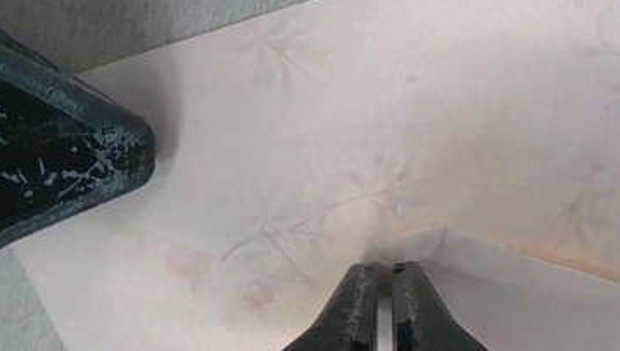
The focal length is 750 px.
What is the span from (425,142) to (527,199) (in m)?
0.023

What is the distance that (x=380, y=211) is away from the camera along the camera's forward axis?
0.146 metres

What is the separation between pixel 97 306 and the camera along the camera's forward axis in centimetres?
16.1

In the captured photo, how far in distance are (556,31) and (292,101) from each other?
0.050 metres

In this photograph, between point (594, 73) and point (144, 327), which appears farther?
point (144, 327)

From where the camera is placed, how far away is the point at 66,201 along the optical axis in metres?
0.130

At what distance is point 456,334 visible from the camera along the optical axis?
0.113 m

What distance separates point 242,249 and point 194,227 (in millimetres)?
10

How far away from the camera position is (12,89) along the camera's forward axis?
0.112 meters

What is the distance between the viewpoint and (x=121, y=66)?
0.143 m

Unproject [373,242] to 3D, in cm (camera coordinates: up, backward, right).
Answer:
(-1.3, -14.8, 1.3)

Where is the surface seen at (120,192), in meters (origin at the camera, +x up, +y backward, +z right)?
(-0.003, -0.138, -0.033)

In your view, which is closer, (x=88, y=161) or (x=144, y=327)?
(x=88, y=161)

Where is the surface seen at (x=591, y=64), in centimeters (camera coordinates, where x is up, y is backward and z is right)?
(2.0, -13.2, 5.1)

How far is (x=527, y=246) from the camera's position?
145mm

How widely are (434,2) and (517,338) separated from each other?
0.230 feet

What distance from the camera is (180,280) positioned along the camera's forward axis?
6.12 inches

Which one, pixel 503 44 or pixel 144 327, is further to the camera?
pixel 144 327

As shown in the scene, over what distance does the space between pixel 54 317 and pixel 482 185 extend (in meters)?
0.094

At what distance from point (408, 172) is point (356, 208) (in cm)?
1.2

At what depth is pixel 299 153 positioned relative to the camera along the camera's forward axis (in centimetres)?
14.4
